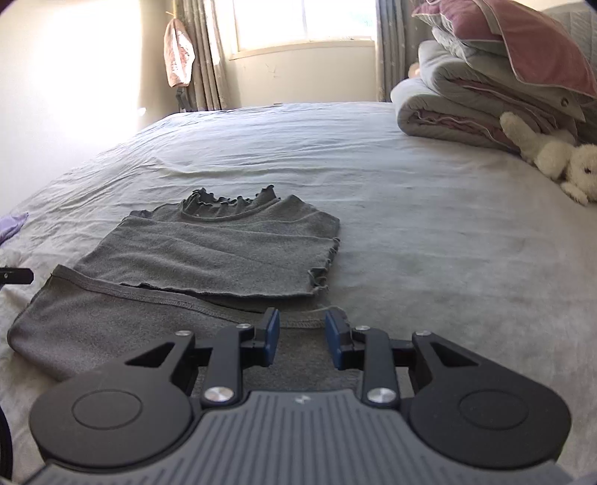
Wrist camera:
[INFO] the spot at pixel [337, 50] depth from viewpoint: 76.7 inches.
[INFO] estimated 3D distance, the spot at pixel [99, 91] to the spot at pixel [330, 157]: 80.6 inches.
[INFO] depth reading for the spot at pixel [330, 157]: 21.0 inches.
[INFO] nearer of the spot at pixel [483, 197] and the spot at pixel [217, 471]: The spot at pixel [217, 471].
[INFO] the spot at pixel [90, 151] or the spot at pixel [192, 124] farther away: The spot at pixel [90, 151].
[INFO] range to the spot at pixel [99, 91]: 55.8 inches.
[INFO] spatial distance the spot at pixel [337, 50] to the spot at pixel [192, 124]: 62.9 inches.
